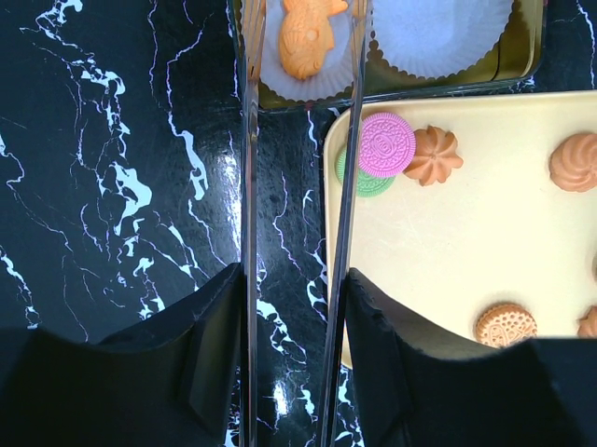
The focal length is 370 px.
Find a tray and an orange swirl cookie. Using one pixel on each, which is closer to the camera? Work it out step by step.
Tray: pixel (469, 242), depth ≈ 28.6 cm
Orange swirl cookie: pixel (573, 162), depth ≈ 25.6 cm
Compare the depths: 25.6 < 28.6
Answer: orange swirl cookie
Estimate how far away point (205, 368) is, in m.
0.084
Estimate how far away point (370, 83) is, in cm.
23.0
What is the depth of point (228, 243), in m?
0.292
